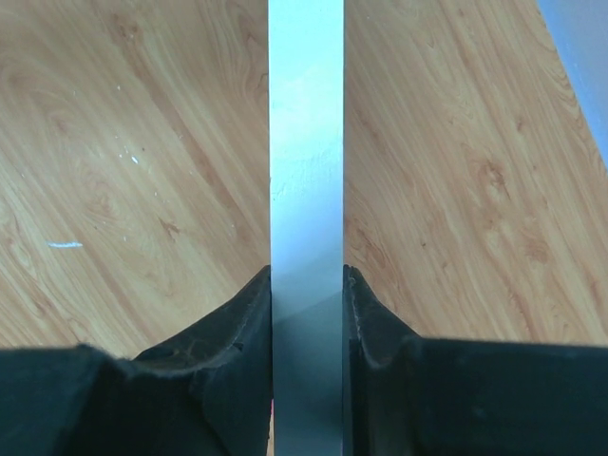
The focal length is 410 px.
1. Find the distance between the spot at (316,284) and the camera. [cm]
11.8 centimetres
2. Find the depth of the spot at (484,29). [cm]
46.4 centimetres
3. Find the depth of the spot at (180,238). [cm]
42.4 centimetres
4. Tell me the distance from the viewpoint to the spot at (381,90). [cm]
44.8 centimetres
